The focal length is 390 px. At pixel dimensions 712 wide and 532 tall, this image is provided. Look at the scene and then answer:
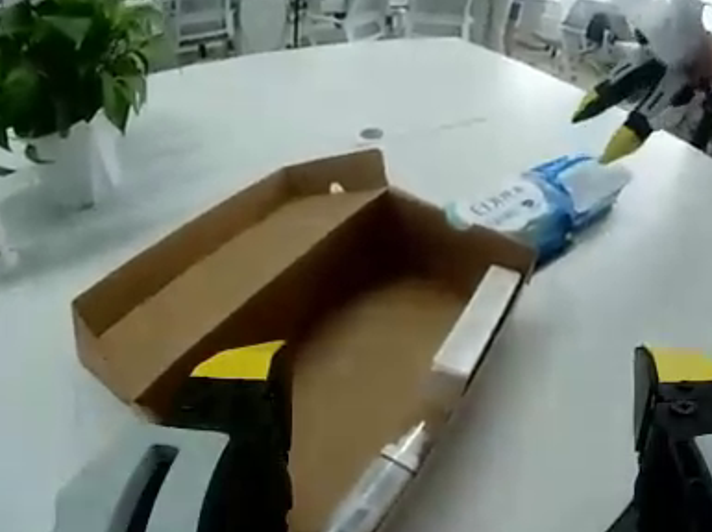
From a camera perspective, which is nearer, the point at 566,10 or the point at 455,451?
the point at 455,451

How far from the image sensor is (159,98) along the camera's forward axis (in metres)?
0.739

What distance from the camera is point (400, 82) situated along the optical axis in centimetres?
81.2

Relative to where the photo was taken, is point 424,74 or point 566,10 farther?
point 566,10

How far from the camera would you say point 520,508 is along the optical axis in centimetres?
23.3

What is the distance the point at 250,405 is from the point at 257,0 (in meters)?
3.290

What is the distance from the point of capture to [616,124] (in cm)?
71.5

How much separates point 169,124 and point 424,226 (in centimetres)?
55.2

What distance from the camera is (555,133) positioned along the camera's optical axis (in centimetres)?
65.7

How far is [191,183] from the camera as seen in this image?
0.514 metres

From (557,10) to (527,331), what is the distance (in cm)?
471.9

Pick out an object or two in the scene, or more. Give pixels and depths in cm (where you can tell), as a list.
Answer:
- tube [376,484]: 23.1 cm
- brown cardboard shoe box [326,311]: 36.0 cm
- slim white carton [476,320]: 28.4 cm
- potted plant [58,71]
- blue soft tissue pack [544,200]: 38.6 cm
- white round table [640,311]: 34.9 cm

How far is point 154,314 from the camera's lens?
309 millimetres

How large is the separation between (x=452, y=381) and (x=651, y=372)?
185 mm

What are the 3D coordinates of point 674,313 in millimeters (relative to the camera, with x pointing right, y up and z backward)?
(351, -75, -339)

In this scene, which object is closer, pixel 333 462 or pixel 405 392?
pixel 333 462

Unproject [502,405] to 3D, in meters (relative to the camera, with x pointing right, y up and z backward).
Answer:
(0.113, -0.121, -0.297)

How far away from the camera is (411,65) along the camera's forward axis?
91.4cm
